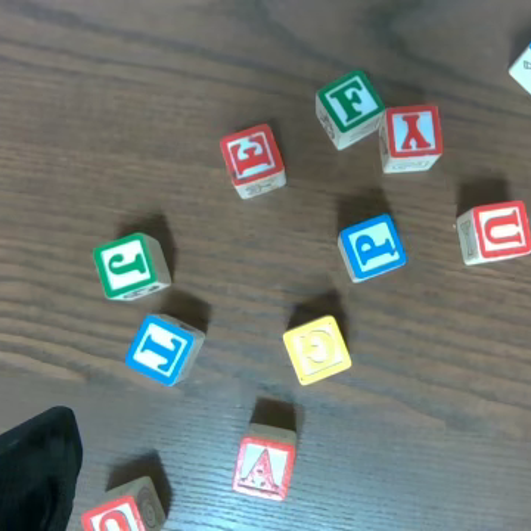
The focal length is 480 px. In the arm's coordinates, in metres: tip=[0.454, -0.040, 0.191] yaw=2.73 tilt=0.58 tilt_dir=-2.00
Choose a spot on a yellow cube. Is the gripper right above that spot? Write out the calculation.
Yellow cube: at (313, 339)
Spot straight below the gripper: (299, 365)
Gap right in the image ~ 0.007 m
Gap up in the image ~ 0.013 m
Image right, in the arm's axes = (cos(yaw), sin(yaw)) = (cos(2.73), sin(2.73)) = (-0.916, 0.400)
Image up, in the arm's axes = (-sin(yaw), cos(yaw)) = (-0.400, -0.916)
Move = gap right * image right + gap up * image up = 0.007 * (-0.916, 0.400) + 0.013 * (-0.400, -0.916) = (-0.012, -0.009) m
Target = tip + move = (0.454, -0.040) + (-0.012, -0.009) = (0.442, -0.049) m
Distance to move = sqrt((-0.012)**2 + (-0.009)**2) = 0.015 m
Lined up (within 0.02 m)? 0.015 < 0.02, so yes
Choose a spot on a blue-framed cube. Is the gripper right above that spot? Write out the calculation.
Blue-framed cube: at (369, 241)
Spot straight below the gripper: (299, 365)
Gap right in the image ~ 0.038 m
Gap up in the image ~ 0.068 m
Image right, in the arm's axes = (cos(yaw), sin(yaw)) = (cos(2.73), sin(2.73)) = (-0.916, 0.400)
Image up, in the arm's axes = (-sin(yaw), cos(yaw)) = (-0.400, -0.916)
Move = gap right * image right + gap up * image up = 0.038 * (-0.916, 0.400) + 0.068 * (-0.400, -0.916) = (-0.062, -0.047) m
Target = tip + move = (0.454, -0.040) + (-0.062, -0.047) = (0.392, -0.087) m
Distance to move = sqrt((-0.062)**2 + (-0.047)**2) = 0.078 m
Lined up (within 0.02 m)? 0.078 >= 0.02, so no
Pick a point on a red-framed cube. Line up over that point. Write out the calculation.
Red-framed cube: at (248, 146)
Spot straight below the gripper: (299, 365)
Gap right in the image ~ -0.030 m
Gap up in the image ~ 0.121 m
Image right, in the arm's axes = (cos(yaw), sin(yaw)) = (cos(2.73), sin(2.73)) = (-0.916, 0.400)
Image up, in the arm's axes = (-sin(yaw), cos(yaw)) = (-0.400, -0.916)
Move = gap right * image right + gap up * image up = -0.030 * (-0.916, 0.400) + 0.121 * (-0.400, -0.916) = (-0.021, -0.123) m
Target = tip + move = (0.454, -0.040) + (-0.021, -0.123) = (0.433, -0.163) m
Distance to move = sqrt((-0.021)**2 + (-0.123)**2) = 0.125 m
Lined up already (within 0.02 m)? 0.125 >= 0.02, so no
